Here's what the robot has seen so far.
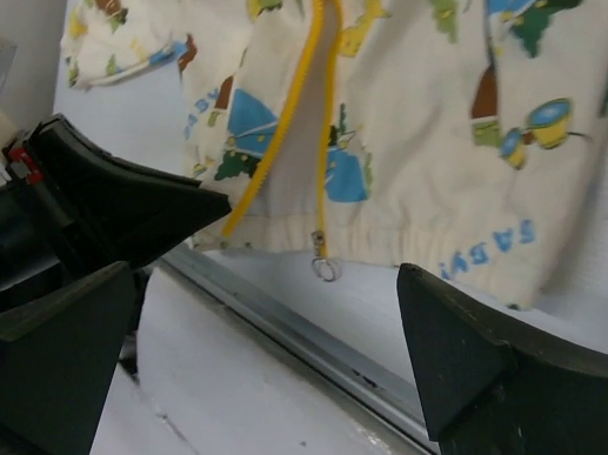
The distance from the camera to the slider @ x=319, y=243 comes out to 33.7 cm.
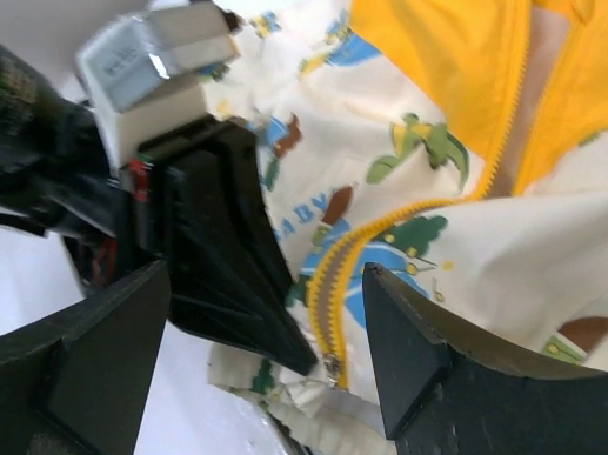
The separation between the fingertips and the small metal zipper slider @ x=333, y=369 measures 9.8 cm.
